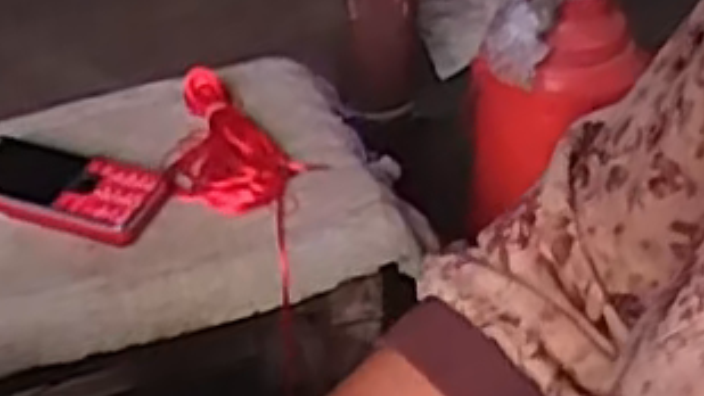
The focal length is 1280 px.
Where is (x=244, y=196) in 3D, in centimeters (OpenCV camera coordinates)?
(-6.2, -0.1, 74.0)

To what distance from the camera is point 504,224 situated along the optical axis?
0.396m

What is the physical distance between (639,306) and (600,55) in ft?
1.865

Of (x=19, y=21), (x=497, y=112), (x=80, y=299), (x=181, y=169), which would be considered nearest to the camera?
(x=80, y=299)

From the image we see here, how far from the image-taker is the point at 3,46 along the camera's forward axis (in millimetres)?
1438

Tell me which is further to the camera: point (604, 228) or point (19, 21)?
point (19, 21)

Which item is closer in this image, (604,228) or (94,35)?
(604,228)

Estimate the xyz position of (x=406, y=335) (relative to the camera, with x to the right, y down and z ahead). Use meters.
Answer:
(0.017, 0.042, 0.396)

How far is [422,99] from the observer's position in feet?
3.800

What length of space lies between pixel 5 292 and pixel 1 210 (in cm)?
5.8

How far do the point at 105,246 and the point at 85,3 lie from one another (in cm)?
79.9

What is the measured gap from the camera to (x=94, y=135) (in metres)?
0.811

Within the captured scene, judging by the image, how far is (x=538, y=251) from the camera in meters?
0.393

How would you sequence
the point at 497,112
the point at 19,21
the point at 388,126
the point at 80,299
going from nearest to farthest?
the point at 80,299 → the point at 497,112 → the point at 388,126 → the point at 19,21

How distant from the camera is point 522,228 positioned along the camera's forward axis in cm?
39.4

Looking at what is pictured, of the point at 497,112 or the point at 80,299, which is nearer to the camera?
the point at 80,299

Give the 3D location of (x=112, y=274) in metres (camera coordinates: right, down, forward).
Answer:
(-0.133, 0.042, 0.707)

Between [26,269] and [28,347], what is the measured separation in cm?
4.5

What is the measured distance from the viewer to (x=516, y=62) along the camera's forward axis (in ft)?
2.917

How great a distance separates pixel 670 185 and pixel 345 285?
425 millimetres

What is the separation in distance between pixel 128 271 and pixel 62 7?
31.60 inches

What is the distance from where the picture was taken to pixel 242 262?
0.728 meters

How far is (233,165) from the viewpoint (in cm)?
74.4
